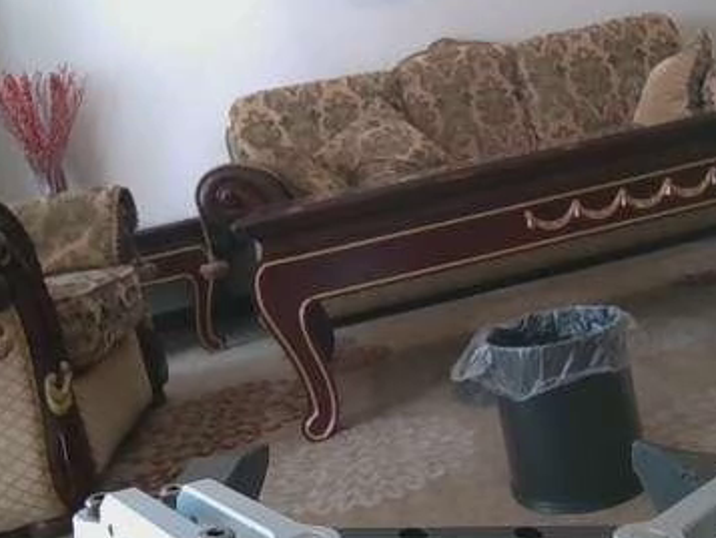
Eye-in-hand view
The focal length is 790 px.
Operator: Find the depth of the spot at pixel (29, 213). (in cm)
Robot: 226.6 centimetres.
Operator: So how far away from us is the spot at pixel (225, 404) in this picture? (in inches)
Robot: 88.2 inches.
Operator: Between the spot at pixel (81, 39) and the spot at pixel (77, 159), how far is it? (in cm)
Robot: 53.6 centimetres.
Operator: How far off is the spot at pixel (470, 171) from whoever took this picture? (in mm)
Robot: 1589 millimetres.
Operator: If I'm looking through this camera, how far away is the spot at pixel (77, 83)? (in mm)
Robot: 3649 millimetres.
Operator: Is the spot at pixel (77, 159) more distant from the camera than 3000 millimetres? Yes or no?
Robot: Yes.
